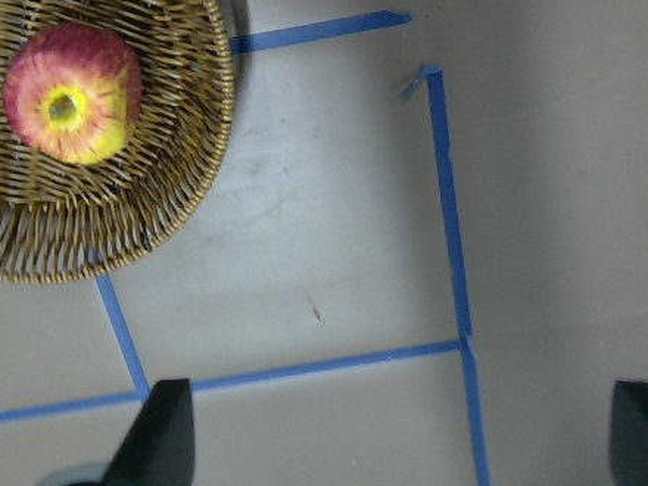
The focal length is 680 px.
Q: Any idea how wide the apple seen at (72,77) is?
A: roughly 6.7 cm
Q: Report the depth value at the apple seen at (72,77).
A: roughly 33.3 cm
